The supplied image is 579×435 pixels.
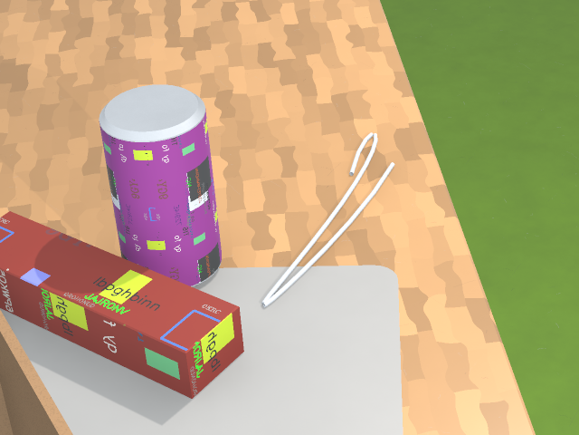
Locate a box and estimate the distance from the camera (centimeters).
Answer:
(116, 306), 78.6 centimeters

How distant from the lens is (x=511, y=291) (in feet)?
5.897

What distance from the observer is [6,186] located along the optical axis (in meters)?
0.973

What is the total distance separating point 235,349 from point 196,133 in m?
0.133

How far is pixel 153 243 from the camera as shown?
2.713 feet

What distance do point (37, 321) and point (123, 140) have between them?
134mm

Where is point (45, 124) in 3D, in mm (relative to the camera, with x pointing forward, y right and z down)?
(1045, -195, -74)

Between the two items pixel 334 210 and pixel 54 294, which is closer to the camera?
pixel 54 294

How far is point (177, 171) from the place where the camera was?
80.0 centimetres

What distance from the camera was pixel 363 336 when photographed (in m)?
0.805

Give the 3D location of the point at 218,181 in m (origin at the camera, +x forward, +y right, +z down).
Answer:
(0.960, -0.052, -0.026)

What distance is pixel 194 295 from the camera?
790 millimetres

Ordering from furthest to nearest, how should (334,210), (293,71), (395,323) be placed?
(293,71) > (334,210) > (395,323)

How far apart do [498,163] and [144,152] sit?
1343 millimetres

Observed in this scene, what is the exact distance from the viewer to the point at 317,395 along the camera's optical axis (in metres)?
0.764

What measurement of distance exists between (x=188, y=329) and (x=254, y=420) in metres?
0.066

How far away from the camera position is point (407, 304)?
0.830 metres

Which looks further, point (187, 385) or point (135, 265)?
point (135, 265)
